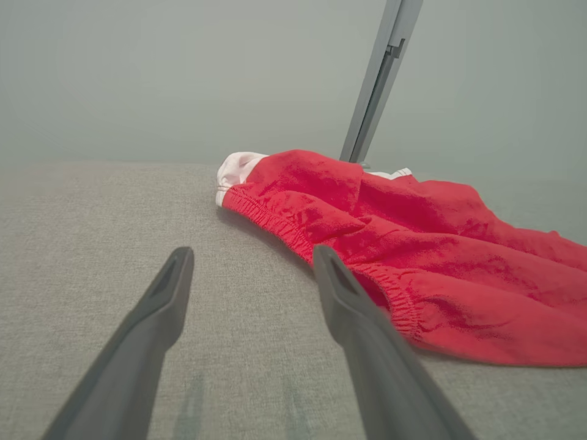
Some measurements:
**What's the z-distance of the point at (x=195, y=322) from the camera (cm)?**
17.5 centimetres.

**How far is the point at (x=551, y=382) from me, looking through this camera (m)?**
Looks like 0.192 metres.

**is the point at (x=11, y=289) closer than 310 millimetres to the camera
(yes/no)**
Yes.

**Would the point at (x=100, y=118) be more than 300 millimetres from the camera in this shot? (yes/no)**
Yes.

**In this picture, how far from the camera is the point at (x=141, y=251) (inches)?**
Somewhere near 8.4 inches.

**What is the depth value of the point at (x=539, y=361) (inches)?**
Roughly 7.7 inches.

